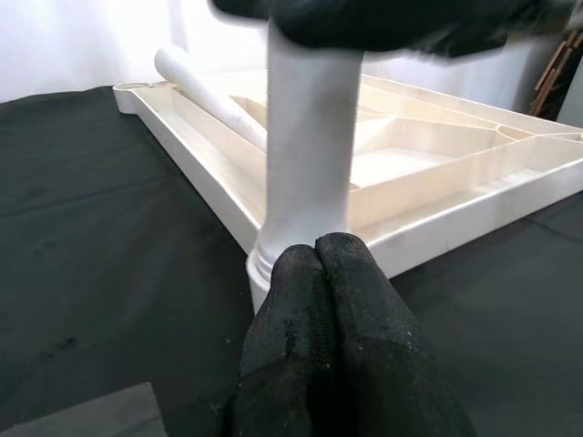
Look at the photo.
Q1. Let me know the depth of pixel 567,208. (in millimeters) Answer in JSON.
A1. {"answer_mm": 276}

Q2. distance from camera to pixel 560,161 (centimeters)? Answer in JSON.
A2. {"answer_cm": 29.0}

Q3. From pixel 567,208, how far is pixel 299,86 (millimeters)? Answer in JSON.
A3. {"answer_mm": 269}

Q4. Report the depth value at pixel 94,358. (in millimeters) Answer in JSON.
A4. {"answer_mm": 163}

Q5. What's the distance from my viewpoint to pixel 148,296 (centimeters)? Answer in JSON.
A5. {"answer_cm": 19.5}

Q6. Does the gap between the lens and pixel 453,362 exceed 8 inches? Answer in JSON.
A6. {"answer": false}

